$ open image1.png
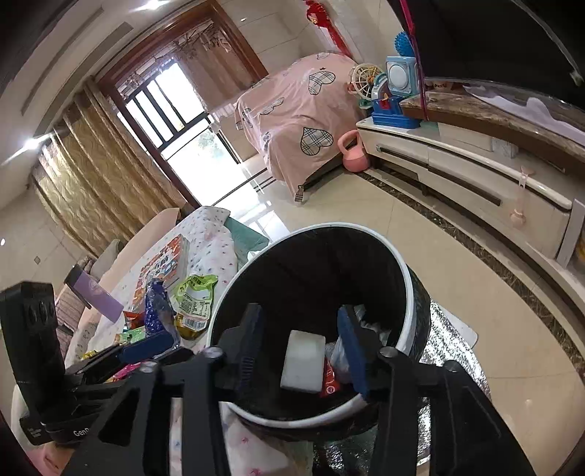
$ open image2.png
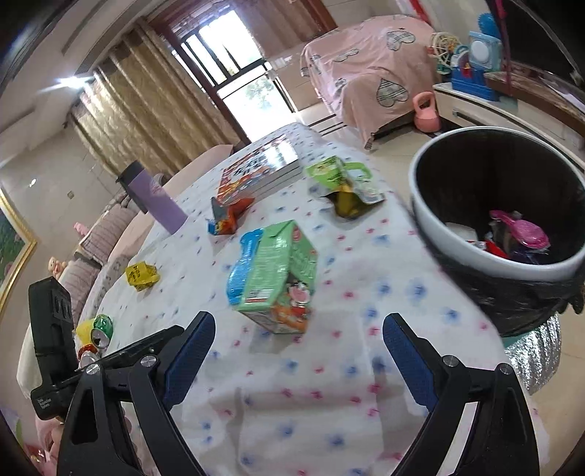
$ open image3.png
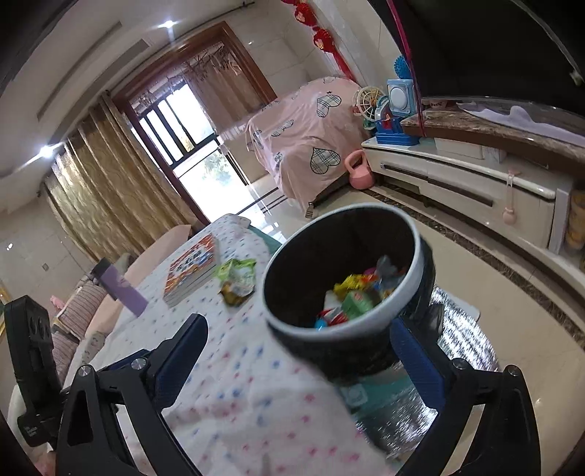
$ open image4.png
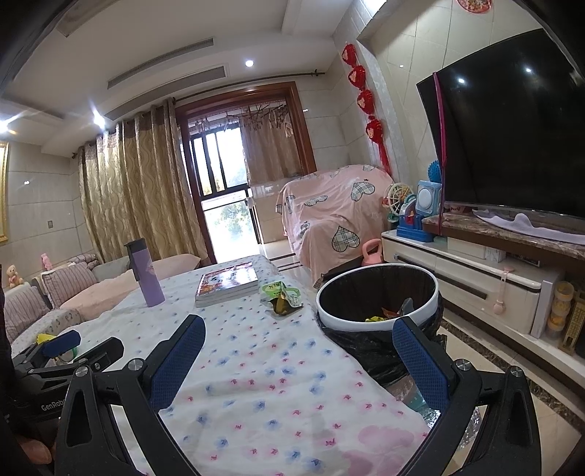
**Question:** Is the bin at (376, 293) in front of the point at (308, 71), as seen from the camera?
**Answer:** yep

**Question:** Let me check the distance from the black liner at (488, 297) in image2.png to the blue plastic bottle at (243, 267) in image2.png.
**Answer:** Straight line: 232 mm.

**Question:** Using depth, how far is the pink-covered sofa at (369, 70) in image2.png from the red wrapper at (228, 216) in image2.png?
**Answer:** ~1351 mm

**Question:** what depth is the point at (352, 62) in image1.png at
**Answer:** Maybe 991 mm.

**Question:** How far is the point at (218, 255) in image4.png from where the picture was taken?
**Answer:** Roughly 3365 mm.

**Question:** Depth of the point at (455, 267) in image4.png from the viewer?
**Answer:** The depth is 829 mm.

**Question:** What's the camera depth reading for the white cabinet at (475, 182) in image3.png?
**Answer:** Looks like 575 mm.

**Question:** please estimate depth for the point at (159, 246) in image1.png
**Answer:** 629 mm from the camera.

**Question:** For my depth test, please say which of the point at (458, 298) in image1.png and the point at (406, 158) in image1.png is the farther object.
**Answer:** The farther one is the point at (406, 158) in image1.png.

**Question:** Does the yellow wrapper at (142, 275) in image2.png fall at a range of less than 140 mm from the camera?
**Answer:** nope

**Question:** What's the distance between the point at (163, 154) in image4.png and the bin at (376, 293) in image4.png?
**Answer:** That's roughly 2575 mm.

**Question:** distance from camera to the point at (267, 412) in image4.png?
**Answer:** The camera is 188 mm from the point at (267, 412) in image4.png.

